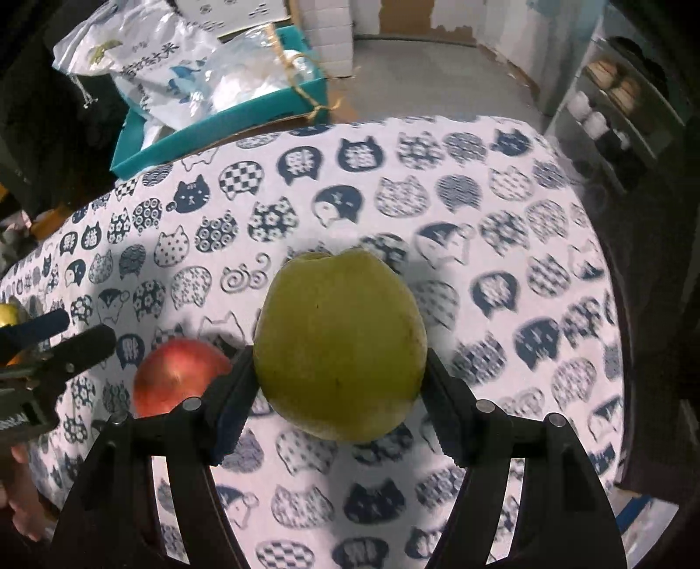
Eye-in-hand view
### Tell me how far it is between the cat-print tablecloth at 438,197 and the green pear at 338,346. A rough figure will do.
Roughly 17 cm.

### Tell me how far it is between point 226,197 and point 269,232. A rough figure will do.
Roughly 6 cm.

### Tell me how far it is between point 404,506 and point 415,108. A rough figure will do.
Roughly 99 cm.

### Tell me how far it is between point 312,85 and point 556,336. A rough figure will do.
Roughly 38 cm.

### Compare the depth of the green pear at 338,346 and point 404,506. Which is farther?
Point 404,506.

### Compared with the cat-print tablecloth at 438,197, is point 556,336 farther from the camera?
No.

